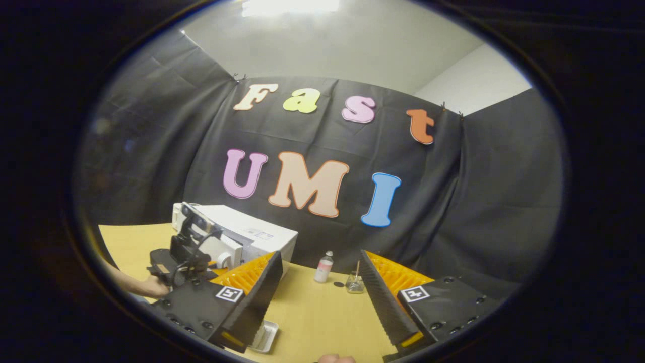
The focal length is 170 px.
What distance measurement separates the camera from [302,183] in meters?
0.793

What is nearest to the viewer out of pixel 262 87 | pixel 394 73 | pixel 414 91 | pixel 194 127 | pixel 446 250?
pixel 446 250

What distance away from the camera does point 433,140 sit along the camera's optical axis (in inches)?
29.88

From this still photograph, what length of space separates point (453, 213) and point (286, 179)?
914 mm

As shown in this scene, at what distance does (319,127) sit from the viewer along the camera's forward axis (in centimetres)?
82.6

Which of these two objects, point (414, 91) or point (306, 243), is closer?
point (306, 243)

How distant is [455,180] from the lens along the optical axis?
691mm

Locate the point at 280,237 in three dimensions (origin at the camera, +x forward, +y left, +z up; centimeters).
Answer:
(54.5, 15.7, -21.5)

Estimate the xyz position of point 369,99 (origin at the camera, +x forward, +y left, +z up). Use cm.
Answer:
(83.3, -27.6, 59.3)

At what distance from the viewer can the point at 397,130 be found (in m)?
0.788

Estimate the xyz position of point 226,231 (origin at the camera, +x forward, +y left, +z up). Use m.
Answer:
(0.436, 0.318, -0.172)

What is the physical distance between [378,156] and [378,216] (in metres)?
0.346

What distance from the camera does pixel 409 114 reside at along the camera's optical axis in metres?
0.788

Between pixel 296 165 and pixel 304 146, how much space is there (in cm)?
12.3

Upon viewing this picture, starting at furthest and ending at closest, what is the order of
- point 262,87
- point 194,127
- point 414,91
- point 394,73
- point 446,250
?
point 414,91 > point 394,73 > point 262,87 > point 194,127 > point 446,250

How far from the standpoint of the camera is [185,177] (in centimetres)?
79.8

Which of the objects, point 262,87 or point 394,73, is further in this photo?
point 394,73

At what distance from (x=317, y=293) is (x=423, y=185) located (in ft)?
2.578

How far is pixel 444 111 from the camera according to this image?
0.751 meters

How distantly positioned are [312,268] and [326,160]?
65.1 cm

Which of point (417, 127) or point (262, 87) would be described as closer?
point (417, 127)

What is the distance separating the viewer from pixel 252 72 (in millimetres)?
1006

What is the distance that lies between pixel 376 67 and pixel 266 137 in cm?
163.9
